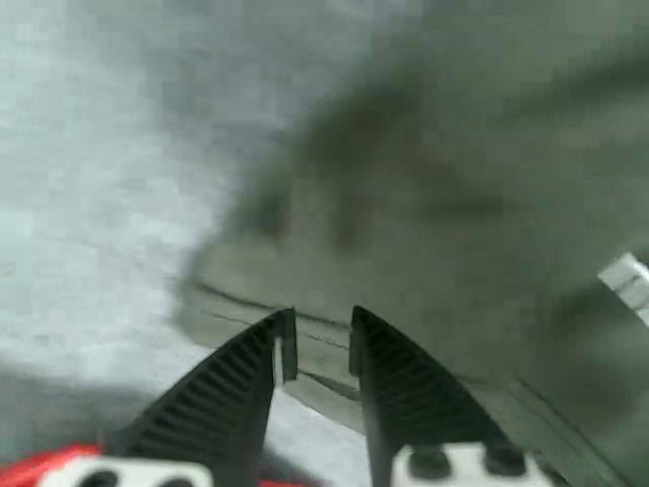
Prompt: Distance of pixel (594, 261) from the lens? Answer in cm. Reply in plain English.
Response: About 15.8 centimetres.

Prompt: Please tell me the depth of pixel (43, 54) as seen from the camera. Answer in cm. Reply in plain English.
Response: Roughly 13.6 centimetres from the viewpoint.

Prompt: What's the camera's distance to pixel (149, 47)? Answer in cm. Reply in plain English.
Response: Roughly 13.6 centimetres.

